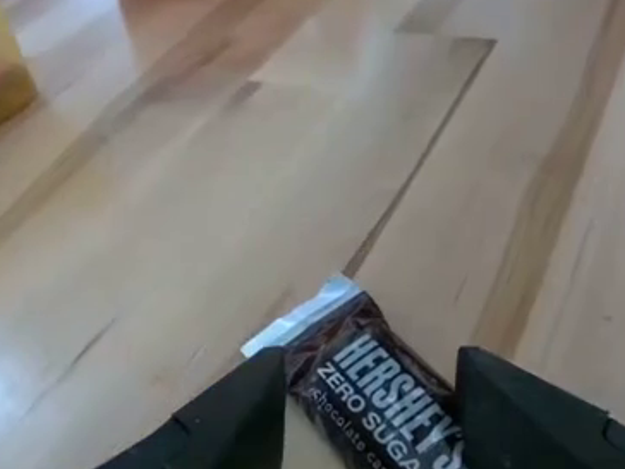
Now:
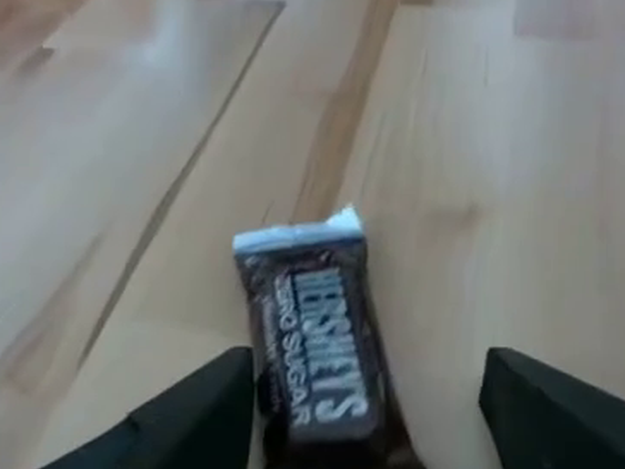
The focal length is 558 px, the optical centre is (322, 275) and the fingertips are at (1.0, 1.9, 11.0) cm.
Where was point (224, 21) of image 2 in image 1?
[427, 63]
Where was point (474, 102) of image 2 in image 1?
out of view
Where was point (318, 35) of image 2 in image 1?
[531, 82]
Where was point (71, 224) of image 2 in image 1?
[257, 275]
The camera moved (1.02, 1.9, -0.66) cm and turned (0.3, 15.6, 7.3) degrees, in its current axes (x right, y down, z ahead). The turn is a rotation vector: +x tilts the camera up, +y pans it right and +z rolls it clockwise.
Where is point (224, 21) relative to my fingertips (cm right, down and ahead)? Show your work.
In image 1: (427, 63)
Lens distortion: small
Corrected for the turn = (427, 63) rotated by (-0.3, -15.6, -7.3) degrees = (247, 66)
Disparity in y = 66 - 21 = 45 px
Pixels from centre = 66 - 275 = -209 px
Depth = (focal length * move down - pixels from centre * move ahead) / disparity = (558 * 1.9 - (-209) * (-0.66)) / 45 = (1060.2 - 137.94) / 45 = 922.26 / 45 = 20.5 cm
Right of the camera = (x - centre x) * depth / focal length = (224 - 322) * 20.5 / 558 = -3.6 cm
Down from the camera = (y - centre y) * depth / focal length = (21 - 275) * 20.5 / 558 = -9.3 cm
From the fingertips = (right, down, depth) - fingertips = (-3.6, -9.3, 20.5) - (1.0, 1.9, 11.0) = (-4.6, -11.2, 9.5) cm
Is that point where the fingertips would close? no
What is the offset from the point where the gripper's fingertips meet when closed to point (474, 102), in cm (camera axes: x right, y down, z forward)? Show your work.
In image 1: out of view, so can't triangulate
Depth ≈ 16.9 cm
Right of the camera = (x - centre x) * depth / focal length = (474 - 322) * 16.9 / 558 = 4.6 cm
Down from the camera = (y - centre y) * depth / focal length = (102 - 275) * 16.9 / 558 = -5.2 cm
From the fingertips = (right, down, depth) - fingertips = (4.6, -5.2, 16.9) - (1.0, 1.9, 11.0) = (3.6, -7.1, 5.9) cm
Is that point where the fingertips would close? no
